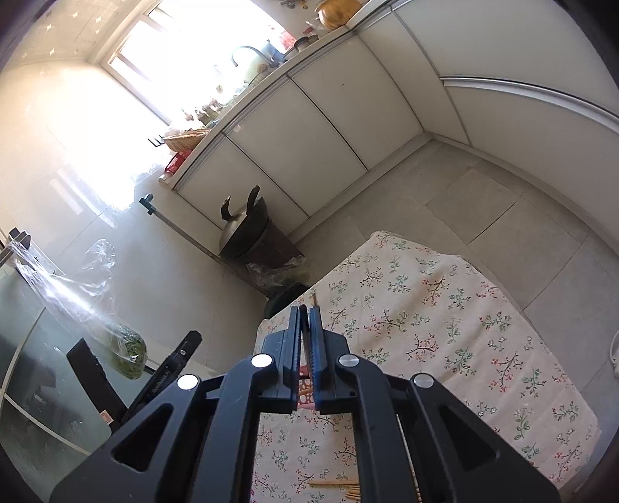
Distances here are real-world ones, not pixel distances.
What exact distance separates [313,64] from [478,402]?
1210 mm

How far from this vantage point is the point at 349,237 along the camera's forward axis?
1.08 metres

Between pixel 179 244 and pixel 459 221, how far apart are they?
3.581 ft

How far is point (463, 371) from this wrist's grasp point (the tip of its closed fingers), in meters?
0.29

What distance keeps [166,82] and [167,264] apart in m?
1.44

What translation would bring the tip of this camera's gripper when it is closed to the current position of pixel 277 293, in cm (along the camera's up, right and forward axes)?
(-12.2, -11.9, 87.1)

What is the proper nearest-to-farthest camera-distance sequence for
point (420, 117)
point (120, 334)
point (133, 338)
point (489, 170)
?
1. point (120, 334)
2. point (133, 338)
3. point (489, 170)
4. point (420, 117)

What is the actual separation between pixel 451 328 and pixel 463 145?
2.950 feet

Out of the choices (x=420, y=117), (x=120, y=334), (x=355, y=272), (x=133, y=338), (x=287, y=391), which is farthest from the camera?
(x=420, y=117)

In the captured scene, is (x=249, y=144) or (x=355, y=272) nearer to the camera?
(x=355, y=272)

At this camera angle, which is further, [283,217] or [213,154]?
[283,217]

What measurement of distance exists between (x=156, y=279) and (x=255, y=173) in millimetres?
668

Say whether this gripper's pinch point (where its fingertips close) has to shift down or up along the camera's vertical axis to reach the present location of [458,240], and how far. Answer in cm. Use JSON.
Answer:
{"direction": "up", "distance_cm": 8.7}

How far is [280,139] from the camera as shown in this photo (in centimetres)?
99.9

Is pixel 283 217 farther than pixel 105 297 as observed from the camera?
Yes

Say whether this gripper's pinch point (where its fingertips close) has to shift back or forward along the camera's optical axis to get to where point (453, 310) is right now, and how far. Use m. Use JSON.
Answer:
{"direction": "forward", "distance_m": 0.196}

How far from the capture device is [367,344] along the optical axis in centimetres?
40.0

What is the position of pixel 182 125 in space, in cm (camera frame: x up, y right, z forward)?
(89.0, -83.9, 129.7)

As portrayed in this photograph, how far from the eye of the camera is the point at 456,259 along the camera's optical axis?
0.38 metres

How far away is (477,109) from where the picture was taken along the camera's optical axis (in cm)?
50.9

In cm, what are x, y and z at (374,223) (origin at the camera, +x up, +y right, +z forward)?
(14.4, 30.5, 102.2)

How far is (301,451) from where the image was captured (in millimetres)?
331

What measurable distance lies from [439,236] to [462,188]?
0.25 m

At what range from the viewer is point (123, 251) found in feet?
2.09

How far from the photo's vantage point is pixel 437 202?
2.698 feet

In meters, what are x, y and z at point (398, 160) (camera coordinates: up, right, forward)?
(0.505, 0.492, 1.127)

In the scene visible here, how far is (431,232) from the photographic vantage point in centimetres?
77.0
